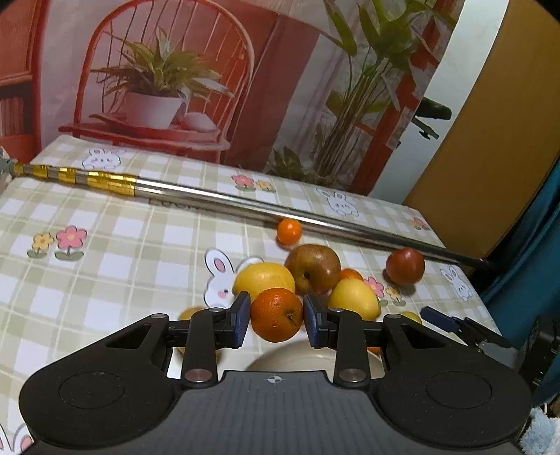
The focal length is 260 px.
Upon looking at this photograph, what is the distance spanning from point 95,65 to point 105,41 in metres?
0.06

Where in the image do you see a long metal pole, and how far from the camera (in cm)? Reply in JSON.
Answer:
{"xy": [280, 210], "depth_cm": 37.8}

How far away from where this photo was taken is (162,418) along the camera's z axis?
0.04 meters

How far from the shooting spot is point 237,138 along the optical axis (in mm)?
640

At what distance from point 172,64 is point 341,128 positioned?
47.2 cm

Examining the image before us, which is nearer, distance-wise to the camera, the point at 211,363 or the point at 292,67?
the point at 211,363

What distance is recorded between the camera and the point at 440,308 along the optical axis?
1.251 feet

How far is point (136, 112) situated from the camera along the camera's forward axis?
0.51 meters

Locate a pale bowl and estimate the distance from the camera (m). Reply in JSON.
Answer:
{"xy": [308, 355], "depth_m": 0.234}

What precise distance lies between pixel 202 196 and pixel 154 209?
6.8 centimetres

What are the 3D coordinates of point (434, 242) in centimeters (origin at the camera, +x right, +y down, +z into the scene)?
(40.4, 1.9, 56.7)

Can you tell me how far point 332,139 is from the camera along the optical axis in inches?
27.22

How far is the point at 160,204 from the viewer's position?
1.108 feet

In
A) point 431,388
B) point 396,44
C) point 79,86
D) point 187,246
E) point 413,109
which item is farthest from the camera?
point 413,109

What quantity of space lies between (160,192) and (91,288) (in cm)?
16.2

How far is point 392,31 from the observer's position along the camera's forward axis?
475 mm

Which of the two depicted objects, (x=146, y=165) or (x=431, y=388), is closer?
(x=431, y=388)

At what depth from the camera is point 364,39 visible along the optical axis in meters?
0.49

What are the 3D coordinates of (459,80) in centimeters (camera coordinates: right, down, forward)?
(89.7, -74.9, 85.5)
